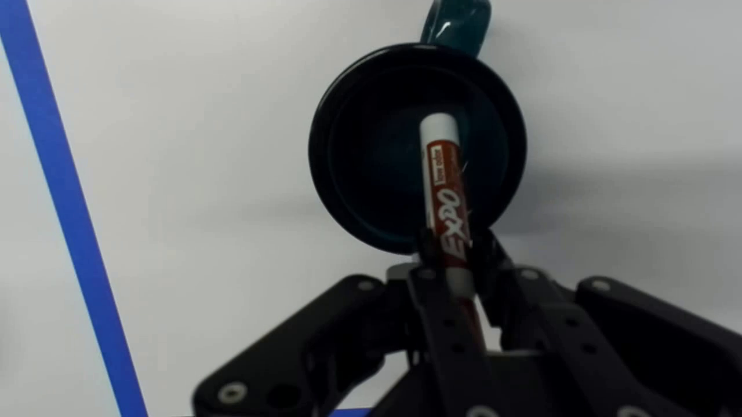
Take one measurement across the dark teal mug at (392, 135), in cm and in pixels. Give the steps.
Physical size ≈ 9.9 cm
Endpoints: (309, 160), (515, 100)
Apparent size = √((515 - 309)² + (160 - 100)²) = 215 px
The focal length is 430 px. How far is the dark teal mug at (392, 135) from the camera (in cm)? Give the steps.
Distance = focal length · physical size / apparent size = 430 · 9.9 / 215 = 19.8 cm
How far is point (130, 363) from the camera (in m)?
0.35
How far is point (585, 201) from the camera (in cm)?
30.5
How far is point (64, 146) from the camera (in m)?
0.29
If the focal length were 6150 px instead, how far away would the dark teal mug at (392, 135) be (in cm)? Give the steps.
Distance = focal length · physical size / apparent size = 6150 · 9.9 / 215 = 283.2 cm
